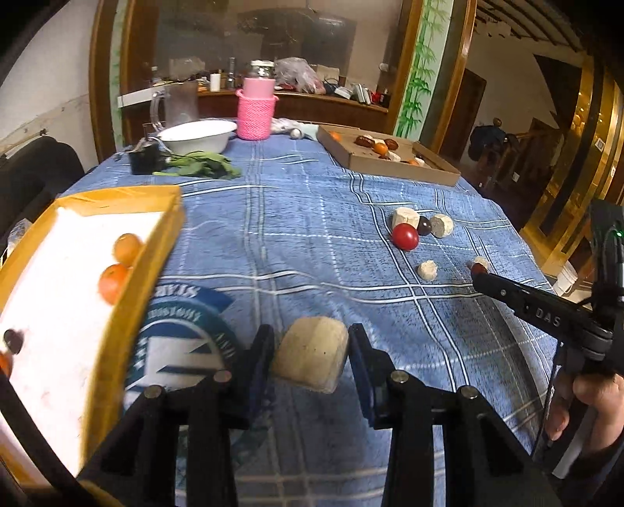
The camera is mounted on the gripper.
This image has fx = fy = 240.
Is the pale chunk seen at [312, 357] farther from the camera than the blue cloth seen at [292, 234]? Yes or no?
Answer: no
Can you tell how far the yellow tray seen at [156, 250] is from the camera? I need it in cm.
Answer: approximately 17.4 cm
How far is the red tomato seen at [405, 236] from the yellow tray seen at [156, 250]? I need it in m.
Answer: approximately 0.249 m
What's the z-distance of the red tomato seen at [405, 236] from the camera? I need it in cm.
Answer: approximately 25.0 cm
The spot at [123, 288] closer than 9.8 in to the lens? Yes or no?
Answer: yes
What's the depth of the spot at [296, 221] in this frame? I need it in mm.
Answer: approximately 263 mm
